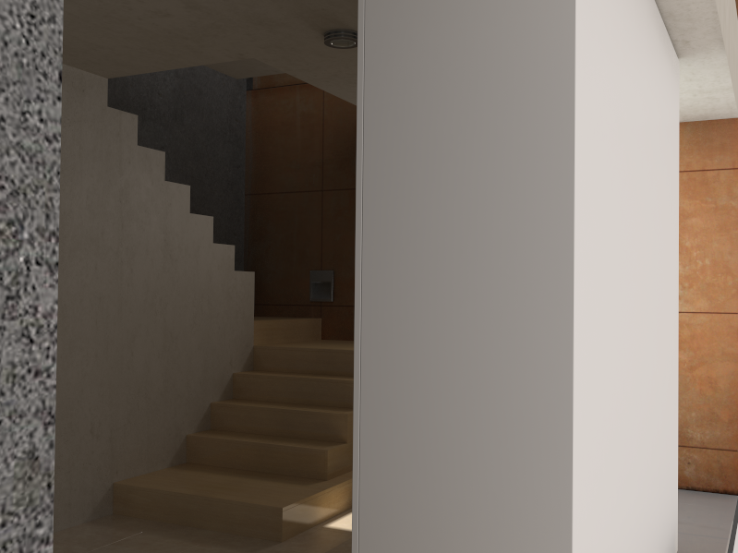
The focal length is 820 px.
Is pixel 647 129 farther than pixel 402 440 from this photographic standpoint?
Yes

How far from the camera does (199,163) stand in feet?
22.0

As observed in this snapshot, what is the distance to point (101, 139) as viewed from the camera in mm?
4639

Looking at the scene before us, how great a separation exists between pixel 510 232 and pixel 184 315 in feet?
11.8

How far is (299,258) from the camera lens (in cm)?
700

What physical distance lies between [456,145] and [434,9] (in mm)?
372

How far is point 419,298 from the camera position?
85.4 inches

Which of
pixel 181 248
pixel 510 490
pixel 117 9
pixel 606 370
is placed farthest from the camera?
pixel 181 248

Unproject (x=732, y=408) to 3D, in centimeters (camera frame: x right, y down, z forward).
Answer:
(243, 88, 547)

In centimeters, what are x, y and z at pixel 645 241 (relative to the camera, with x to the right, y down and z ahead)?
(104, -13, 307)

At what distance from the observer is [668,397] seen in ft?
12.3

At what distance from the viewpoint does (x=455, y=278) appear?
6.98 ft

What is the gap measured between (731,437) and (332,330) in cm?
311

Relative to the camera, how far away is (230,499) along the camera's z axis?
436cm

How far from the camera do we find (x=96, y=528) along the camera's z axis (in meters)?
4.42

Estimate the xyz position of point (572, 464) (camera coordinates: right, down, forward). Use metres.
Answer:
(0.49, 0.46, 1.98)

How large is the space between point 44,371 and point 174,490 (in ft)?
14.9

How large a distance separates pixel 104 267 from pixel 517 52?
3.25 m

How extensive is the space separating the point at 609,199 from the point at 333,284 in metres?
4.56

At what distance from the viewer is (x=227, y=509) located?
14.3ft

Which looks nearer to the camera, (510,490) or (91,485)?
(510,490)

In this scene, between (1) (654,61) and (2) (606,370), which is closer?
(2) (606,370)

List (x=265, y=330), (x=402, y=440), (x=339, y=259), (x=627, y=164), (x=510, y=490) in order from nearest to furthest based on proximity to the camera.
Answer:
(x=510, y=490) → (x=402, y=440) → (x=627, y=164) → (x=265, y=330) → (x=339, y=259)
